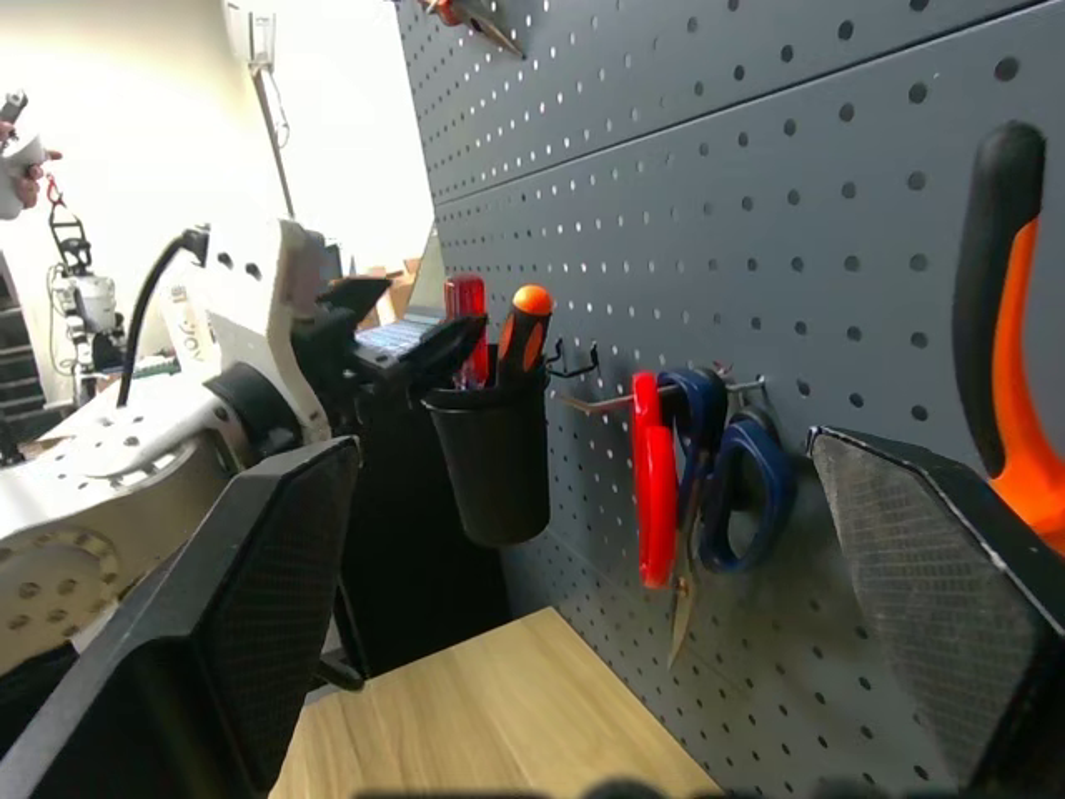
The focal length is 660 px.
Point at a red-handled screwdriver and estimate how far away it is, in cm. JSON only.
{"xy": [523, 337], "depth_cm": 36.8}
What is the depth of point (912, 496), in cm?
7.9
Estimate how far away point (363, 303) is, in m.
0.35
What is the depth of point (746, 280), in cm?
26.5
